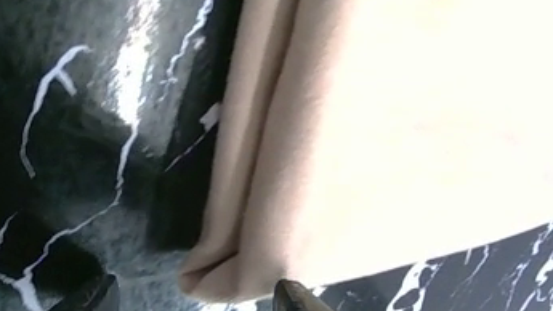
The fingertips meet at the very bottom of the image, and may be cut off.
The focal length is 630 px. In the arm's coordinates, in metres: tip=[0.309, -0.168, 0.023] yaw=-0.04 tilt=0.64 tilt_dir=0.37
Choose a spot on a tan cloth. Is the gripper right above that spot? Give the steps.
Tan cloth: pixel (476, 18)
Where the gripper would land: (173, 277)
Gap right in the picture ≈ 0.081 m
Gap up in the picture ≈ 0.054 m
Picture right, in the arm's axes = (cos(yaw), sin(yaw)) = (cos(-0.04), sin(-0.04)) = (0.999, -0.040)
Picture up, in the arm's axes = (-sin(yaw), cos(yaw)) = (0.040, 0.999)
Move = gap right * picture right + gap up * picture up = 0.081 * (0.999, -0.040) + 0.054 * (0.040, 0.999) = (0.083, 0.051) m
Goal = tip + move = (0.309, -0.168) + (0.083, 0.051) = (0.392, -0.117) m
Distance to move = sqrt(0.083^2 + 0.051^2) = 0.097 m
Lined up (within 0.02 m)? 0.097 >= 0.02, so no
